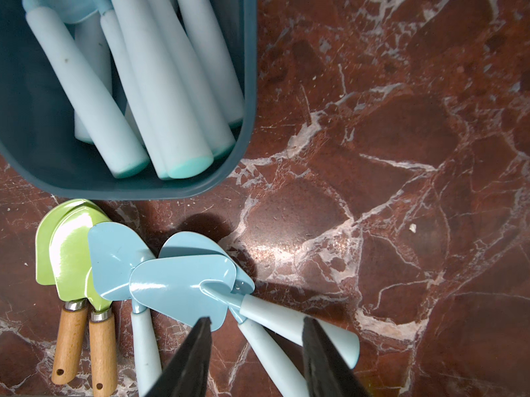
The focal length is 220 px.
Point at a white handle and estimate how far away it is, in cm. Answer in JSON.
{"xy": [287, 379], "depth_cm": 20.8}
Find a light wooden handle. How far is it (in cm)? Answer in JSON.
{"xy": [73, 320], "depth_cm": 23.0}
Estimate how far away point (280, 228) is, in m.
0.20
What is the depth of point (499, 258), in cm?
18.4
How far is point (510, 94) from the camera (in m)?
0.15
